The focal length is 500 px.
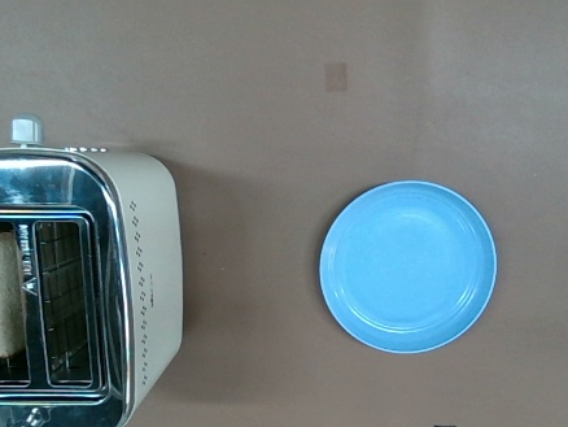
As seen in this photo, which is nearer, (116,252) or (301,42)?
(116,252)

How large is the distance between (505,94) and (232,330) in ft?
1.346

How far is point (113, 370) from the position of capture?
1.387 ft

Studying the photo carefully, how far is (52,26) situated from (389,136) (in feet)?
1.257

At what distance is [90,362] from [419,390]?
0.378 m

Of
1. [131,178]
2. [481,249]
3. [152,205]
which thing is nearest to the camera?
[131,178]

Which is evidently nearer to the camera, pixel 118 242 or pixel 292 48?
pixel 118 242

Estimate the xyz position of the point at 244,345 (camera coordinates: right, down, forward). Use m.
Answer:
(-0.047, 0.159, 0.597)

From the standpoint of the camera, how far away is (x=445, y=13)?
541mm

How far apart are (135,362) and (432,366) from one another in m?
0.348

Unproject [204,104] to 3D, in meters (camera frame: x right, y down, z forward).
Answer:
(-0.087, -0.119, 0.569)

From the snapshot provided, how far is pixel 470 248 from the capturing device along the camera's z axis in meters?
0.556

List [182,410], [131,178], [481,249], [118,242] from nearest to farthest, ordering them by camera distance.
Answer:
[118,242] → [131,178] → [481,249] → [182,410]

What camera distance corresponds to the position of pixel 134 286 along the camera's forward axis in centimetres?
42.5

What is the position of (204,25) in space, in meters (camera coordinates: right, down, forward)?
(-0.084, -0.201, 0.559)

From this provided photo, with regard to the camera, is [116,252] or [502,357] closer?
[116,252]

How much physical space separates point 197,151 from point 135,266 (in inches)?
7.34

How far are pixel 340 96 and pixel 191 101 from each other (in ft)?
0.537

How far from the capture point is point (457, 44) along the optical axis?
1.785 ft

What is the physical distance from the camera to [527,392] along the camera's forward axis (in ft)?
1.908

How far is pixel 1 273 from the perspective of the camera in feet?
1.362

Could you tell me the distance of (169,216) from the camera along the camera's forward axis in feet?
1.748

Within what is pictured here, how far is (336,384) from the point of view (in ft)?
1.954
